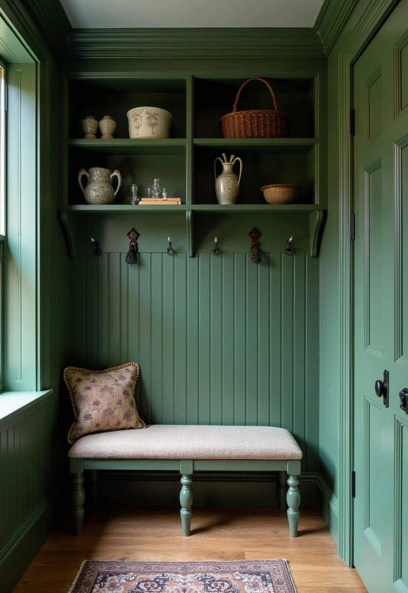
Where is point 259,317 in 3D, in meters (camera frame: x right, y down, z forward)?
(0.33, 0.12, 2.79)

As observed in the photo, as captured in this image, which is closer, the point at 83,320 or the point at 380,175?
the point at 380,175

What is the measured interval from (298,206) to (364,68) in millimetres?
744

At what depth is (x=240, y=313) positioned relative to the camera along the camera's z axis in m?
2.79

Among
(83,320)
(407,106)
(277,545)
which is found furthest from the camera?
(83,320)

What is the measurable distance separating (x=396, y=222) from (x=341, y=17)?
3.82 feet

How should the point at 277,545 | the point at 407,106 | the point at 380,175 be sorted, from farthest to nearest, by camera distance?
the point at 277,545 > the point at 380,175 > the point at 407,106

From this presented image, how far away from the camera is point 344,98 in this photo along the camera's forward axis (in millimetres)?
2267

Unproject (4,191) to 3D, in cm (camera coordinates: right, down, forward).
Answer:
(-100, -53, 235)

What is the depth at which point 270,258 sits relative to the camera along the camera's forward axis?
9.16 ft

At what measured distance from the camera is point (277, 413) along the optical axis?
279cm

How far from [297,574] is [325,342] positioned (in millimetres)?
1160

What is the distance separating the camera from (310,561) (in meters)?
2.21

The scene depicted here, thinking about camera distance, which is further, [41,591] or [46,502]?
[46,502]

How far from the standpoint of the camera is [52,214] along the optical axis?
2.53 m

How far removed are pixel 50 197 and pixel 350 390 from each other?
182 cm

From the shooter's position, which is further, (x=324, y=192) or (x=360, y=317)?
(x=324, y=192)

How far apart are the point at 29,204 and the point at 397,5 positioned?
181cm

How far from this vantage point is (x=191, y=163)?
2.57 m

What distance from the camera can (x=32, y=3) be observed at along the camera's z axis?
7.03ft

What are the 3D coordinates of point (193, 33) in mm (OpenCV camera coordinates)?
(-56, -1421, 2528)

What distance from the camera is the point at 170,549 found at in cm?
232

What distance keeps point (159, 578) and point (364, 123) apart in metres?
2.22
